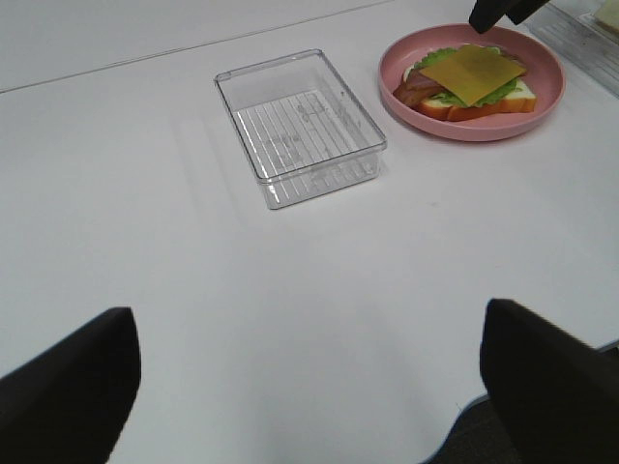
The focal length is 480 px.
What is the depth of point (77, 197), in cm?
50.1
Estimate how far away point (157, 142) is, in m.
0.552
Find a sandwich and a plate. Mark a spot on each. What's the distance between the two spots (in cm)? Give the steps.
Sandwich: at (471, 81), depth ≈ 53.6 cm
Plate: at (545, 77), depth ≈ 56.2 cm
Gap across the image ≈ 9.4 cm
Depth gap = 56.2 − 53.6 = 2.6 cm
Total distance = √(gap across the image² + depth gap²) = √(9.4² + 2.6²) = 9.8 cm
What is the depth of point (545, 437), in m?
0.095
